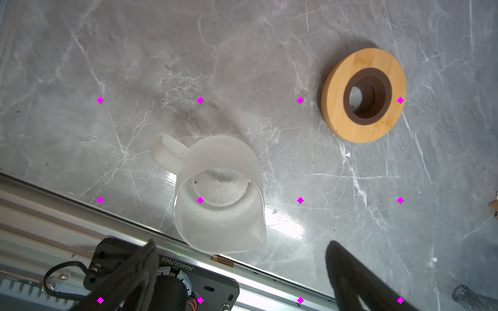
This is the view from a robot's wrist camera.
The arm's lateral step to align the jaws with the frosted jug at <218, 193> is 3.0 centimetres to the left.
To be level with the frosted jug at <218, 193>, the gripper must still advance 12.3 centimetres.
